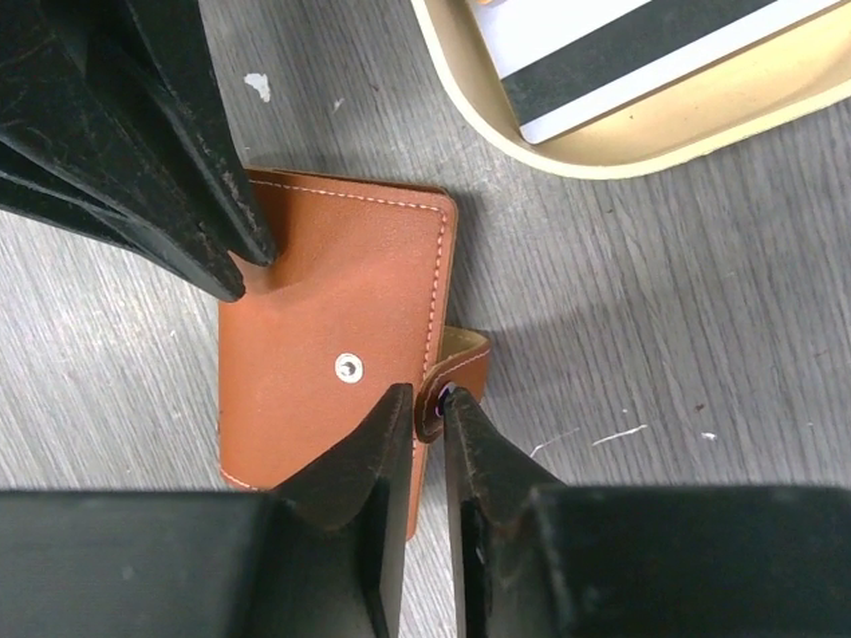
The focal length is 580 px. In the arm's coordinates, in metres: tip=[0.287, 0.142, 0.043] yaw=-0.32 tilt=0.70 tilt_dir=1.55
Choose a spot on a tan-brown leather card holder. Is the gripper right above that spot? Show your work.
Tan-brown leather card holder: at (335, 331)
Going straight down, the gripper lands at: (426, 397)
Error right in the image: about -0.031 m
Error up in the image: about 0.013 m
Image right, in the arm's axes = (cos(yaw), sin(yaw)) = (cos(-0.32), sin(-0.32)) = (0.949, -0.315)
Image up, in the arm's axes = (-sin(yaw), cos(yaw)) = (0.315, 0.949)
Move = error right * image right + error up * image up = -0.031 * (0.949, -0.315) + 0.013 * (0.315, 0.949) = (-0.025, 0.022) m
New position = tip + move = (0.287, 0.142) + (-0.025, 0.022) = (0.262, 0.164) m
Distance to move = sqrt((-0.025)^2 + 0.022^2) = 0.033 m
Lined up (within 0.02 m)? 0.033 >= 0.02, so no
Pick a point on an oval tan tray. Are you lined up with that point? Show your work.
Oval tan tray: at (812, 66)
Going straight down, the gripper lands at: (426, 397)
Error right in the image: about 0.087 m
Error up in the image: about 0.080 m
Image right, in the arm's axes = (cos(yaw), sin(yaw)) = (cos(-0.32), sin(-0.32)) = (0.949, -0.315)
Image up, in the arm's axes = (-sin(yaw), cos(yaw)) = (0.315, 0.949)
Move = error right * image right + error up * image up = 0.087 * (0.949, -0.315) + 0.080 * (0.315, 0.949) = (0.108, 0.049) m
New position = tip + move = (0.287, 0.142) + (0.108, 0.049) = (0.395, 0.191) m
Distance to move = sqrt(0.108^2 + 0.049^2) = 0.119 m
Lined up (within 0.02 m)? 0.119 >= 0.02, so no
